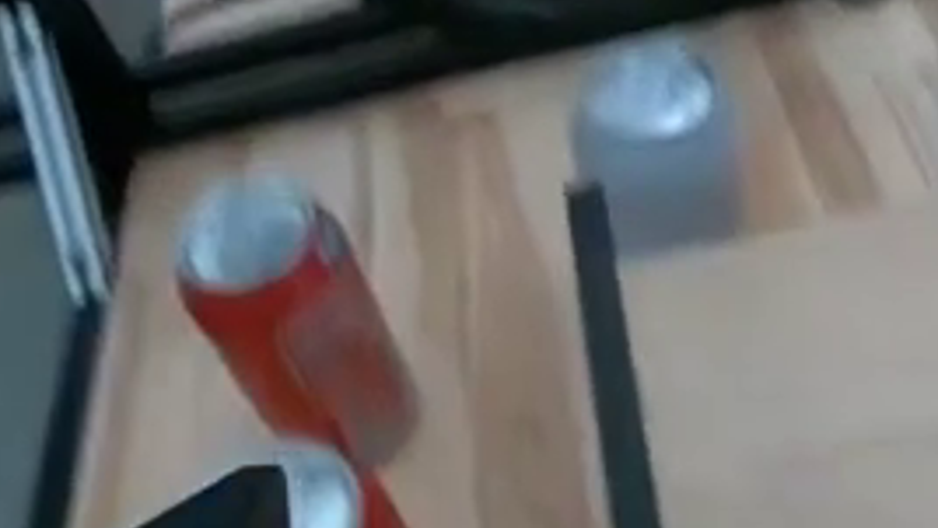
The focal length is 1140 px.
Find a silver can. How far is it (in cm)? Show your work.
Pixel: (659, 127)
Edges: (575, 158), (737, 131)
Apparent span = √((737 − 575)² + (158 − 131)²) = 164 px
Physical span ≈ 6.1 cm
Distance = focal length × physical span ÷ apparent span = 1140 × 6.1 ÷ 164 = 42.4 cm
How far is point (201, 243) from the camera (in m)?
0.42
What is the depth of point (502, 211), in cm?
57.6
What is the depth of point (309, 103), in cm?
65.6
